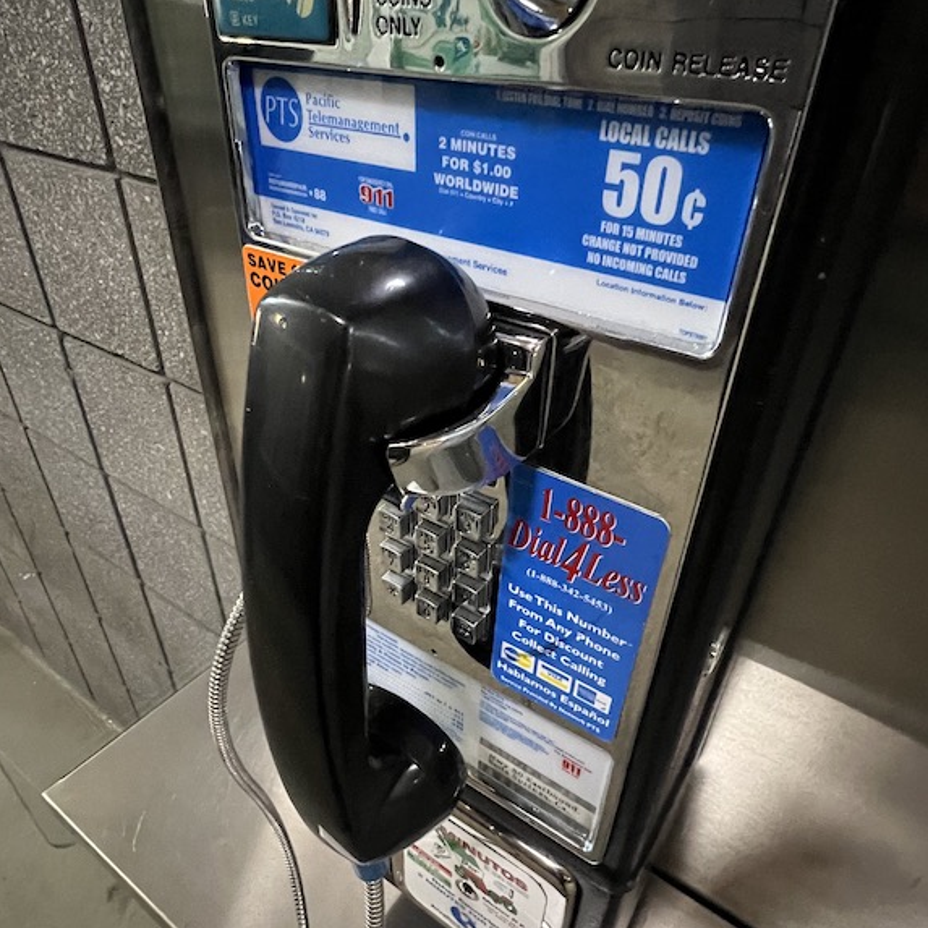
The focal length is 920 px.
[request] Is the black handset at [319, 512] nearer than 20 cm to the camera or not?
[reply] No
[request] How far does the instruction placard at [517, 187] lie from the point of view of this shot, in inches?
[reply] Around 12.7 in
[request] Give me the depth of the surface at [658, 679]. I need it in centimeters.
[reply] Around 37.1 cm
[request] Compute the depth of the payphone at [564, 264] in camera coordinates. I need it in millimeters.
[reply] Around 322 mm
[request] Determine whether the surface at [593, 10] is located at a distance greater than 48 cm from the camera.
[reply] No
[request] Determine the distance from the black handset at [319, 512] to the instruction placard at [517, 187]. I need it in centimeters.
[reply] Around 13.7 cm
